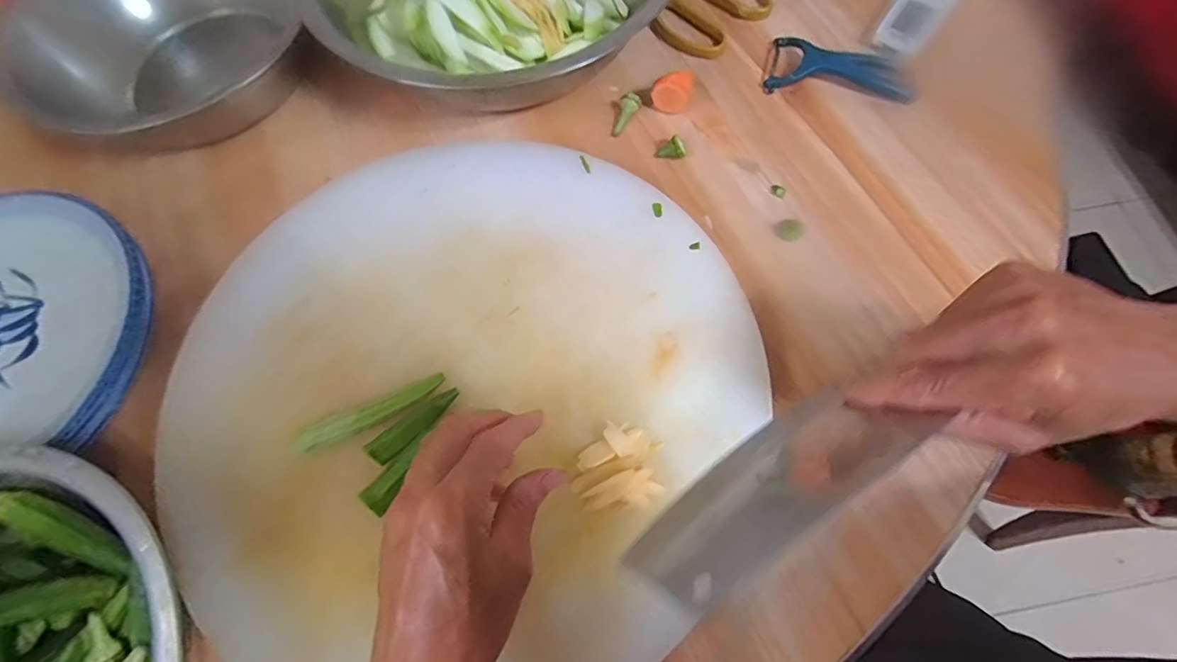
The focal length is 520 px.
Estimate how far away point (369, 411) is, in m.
0.34
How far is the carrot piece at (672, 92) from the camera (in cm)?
46.6
